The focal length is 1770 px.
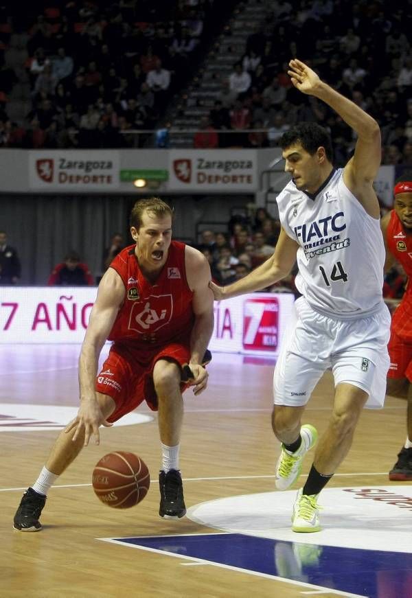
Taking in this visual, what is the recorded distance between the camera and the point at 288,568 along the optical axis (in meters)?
7.76

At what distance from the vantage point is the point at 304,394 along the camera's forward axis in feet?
31.6

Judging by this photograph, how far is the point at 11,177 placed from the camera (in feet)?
123

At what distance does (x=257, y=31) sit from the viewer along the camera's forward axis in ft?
130

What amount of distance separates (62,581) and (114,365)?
8.07 ft

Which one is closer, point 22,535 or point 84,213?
point 22,535

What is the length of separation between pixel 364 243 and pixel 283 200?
626 mm

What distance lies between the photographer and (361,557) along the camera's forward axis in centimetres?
814

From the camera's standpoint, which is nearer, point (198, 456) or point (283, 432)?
point (283, 432)

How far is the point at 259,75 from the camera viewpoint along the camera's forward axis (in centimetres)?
3679

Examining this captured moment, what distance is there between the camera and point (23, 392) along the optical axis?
20041 mm

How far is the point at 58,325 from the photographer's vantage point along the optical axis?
30.1 metres

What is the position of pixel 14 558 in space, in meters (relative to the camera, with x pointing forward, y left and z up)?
(8.04, 0.87, -1.18)

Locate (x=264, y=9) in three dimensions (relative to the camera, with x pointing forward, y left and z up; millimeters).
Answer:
(40500, -1347, 6633)

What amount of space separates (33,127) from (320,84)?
100 feet

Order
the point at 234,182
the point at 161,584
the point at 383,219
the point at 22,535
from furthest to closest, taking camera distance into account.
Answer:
1. the point at 234,182
2. the point at 383,219
3. the point at 22,535
4. the point at 161,584

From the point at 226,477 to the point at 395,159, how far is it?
19.1 metres

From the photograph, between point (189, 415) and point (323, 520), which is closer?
point (323, 520)

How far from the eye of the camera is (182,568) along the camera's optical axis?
305 inches

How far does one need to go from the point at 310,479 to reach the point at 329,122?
2381 centimetres

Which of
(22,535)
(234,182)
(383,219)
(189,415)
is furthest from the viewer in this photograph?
(234,182)

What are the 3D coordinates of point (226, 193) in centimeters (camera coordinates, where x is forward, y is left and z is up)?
(3670, -44, 220)

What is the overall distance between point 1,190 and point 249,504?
28147 millimetres
